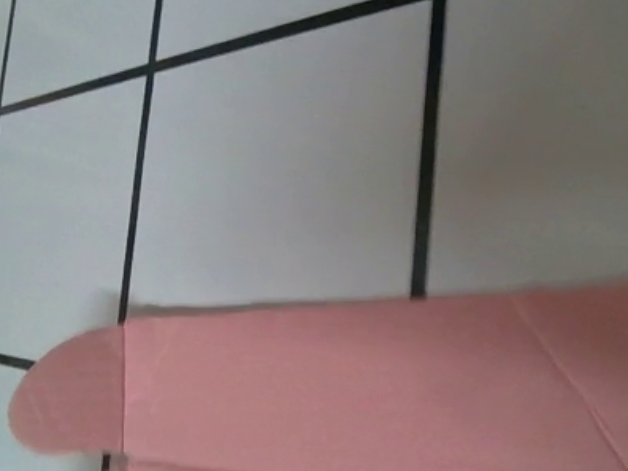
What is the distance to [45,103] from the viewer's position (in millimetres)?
240

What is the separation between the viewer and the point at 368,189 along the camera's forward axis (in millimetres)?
146

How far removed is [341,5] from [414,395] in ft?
0.32

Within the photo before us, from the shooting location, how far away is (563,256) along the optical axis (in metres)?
0.12

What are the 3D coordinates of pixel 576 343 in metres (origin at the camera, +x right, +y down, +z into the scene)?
(0.047, 0.019, 0.111)

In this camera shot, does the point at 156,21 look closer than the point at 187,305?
No

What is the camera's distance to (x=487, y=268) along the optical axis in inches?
4.92

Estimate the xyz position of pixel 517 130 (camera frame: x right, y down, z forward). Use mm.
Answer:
(41, -21, 127)

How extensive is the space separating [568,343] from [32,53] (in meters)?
0.23

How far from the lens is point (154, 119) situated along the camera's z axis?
0.647ft

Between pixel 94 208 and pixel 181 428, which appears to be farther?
pixel 94 208

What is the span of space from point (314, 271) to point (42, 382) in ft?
0.38

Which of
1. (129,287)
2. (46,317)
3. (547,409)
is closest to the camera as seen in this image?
(547,409)

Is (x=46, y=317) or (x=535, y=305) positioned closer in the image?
(x=535, y=305)

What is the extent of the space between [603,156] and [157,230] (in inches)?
4.86

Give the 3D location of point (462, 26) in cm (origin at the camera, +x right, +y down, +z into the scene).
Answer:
(3.2, -4.5, 13.9)

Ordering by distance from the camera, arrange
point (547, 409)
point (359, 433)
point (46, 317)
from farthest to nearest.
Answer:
point (46, 317) → point (359, 433) → point (547, 409)

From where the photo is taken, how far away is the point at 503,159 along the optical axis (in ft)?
0.42

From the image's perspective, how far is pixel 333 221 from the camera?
0.491 ft

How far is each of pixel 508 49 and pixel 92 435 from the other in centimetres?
15.8

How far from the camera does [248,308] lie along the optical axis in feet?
0.53

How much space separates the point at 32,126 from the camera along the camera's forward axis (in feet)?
0.80

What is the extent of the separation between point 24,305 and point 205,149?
0.10m
